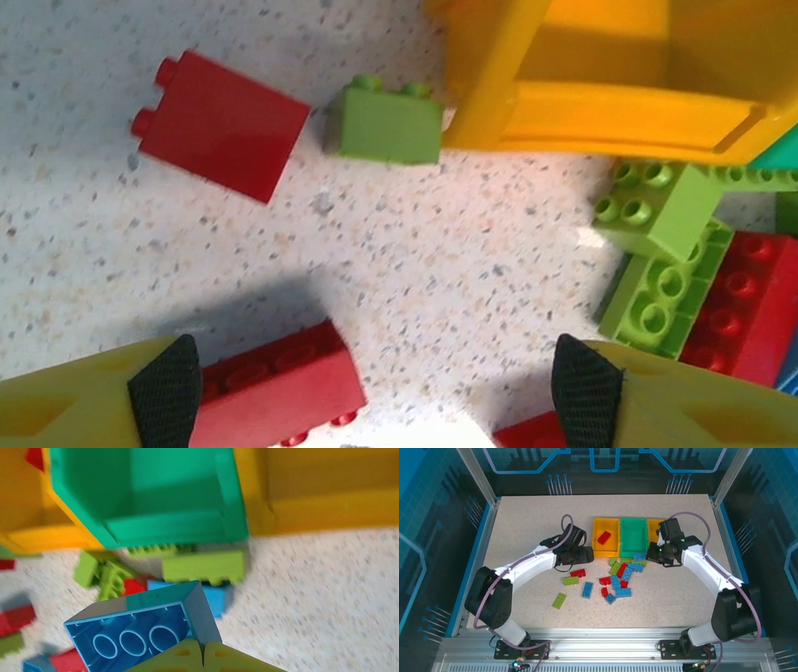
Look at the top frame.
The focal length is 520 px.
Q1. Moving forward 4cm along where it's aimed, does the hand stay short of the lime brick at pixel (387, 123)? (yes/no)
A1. yes

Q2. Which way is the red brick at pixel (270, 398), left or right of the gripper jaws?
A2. left

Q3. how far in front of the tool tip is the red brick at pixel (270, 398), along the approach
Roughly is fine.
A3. about 4cm

